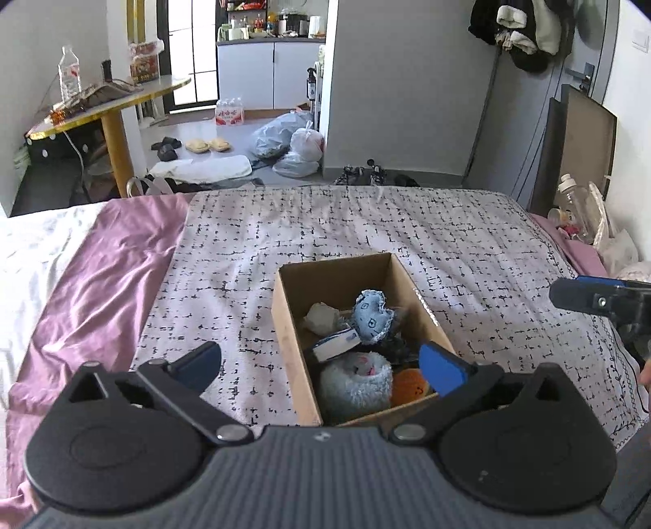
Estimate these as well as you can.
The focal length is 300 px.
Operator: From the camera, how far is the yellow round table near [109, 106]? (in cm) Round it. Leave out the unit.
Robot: 53
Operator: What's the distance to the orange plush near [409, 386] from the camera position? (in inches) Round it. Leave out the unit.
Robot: 12
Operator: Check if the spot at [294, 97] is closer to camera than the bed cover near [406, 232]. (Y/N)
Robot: N
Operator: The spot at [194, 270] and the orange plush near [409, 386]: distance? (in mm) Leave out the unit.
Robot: 391
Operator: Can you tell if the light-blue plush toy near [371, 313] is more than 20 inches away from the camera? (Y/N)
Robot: N
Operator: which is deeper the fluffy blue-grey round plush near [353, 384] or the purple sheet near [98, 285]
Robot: purple sheet
